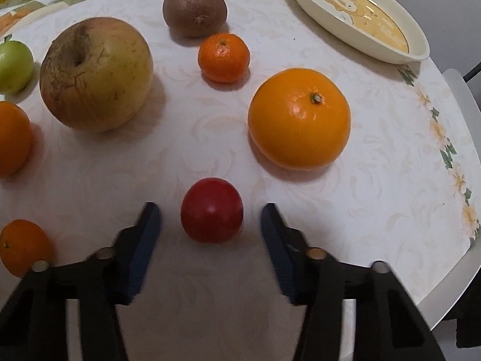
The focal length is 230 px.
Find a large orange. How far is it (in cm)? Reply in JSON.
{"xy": [299, 119], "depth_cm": 10.0}
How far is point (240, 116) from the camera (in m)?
0.150
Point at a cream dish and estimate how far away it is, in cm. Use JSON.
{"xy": [357, 11], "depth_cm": 21.4}
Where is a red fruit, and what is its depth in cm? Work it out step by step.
Position in the image: (211, 215)
Edge pixels: (211, 177), (211, 243)
Size in pixels = 243 - 177 = 66 px
Physical size ~ 3.1 cm
Distance from the camera = focal length * physical size / size in pixels = 230 * 3.1 / 66 = 10.8 cm
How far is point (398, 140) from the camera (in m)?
0.145
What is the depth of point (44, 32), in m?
0.201
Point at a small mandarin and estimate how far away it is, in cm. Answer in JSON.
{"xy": [223, 58], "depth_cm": 13.9}
